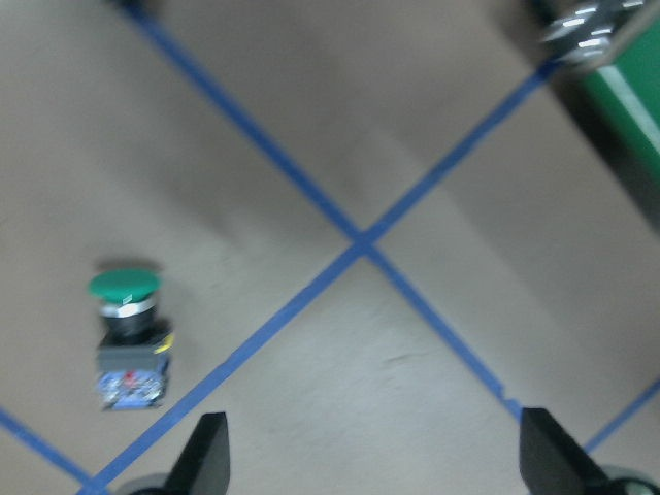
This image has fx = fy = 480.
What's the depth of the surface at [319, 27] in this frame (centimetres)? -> The photo places the surface at [319, 27] at a depth of 25.7 centimetres.
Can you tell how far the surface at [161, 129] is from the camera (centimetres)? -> The estimated depth of the surface at [161, 129] from the camera is 25.7 centimetres.
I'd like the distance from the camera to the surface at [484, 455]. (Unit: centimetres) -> The photo places the surface at [484, 455] at a depth of 32.6 centimetres.
